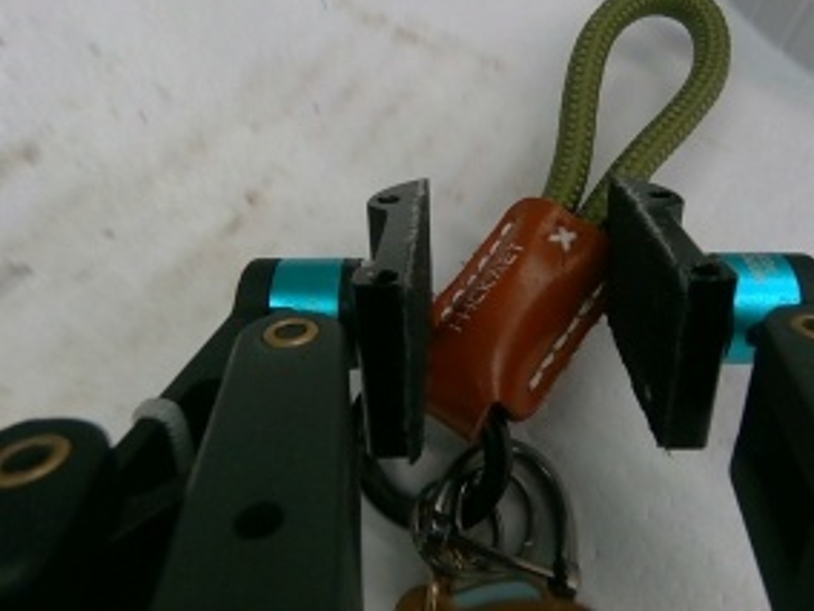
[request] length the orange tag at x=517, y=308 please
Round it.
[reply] I'd guess 0.04 metres.
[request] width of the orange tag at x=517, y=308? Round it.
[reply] Somewhere near 0.02 metres.
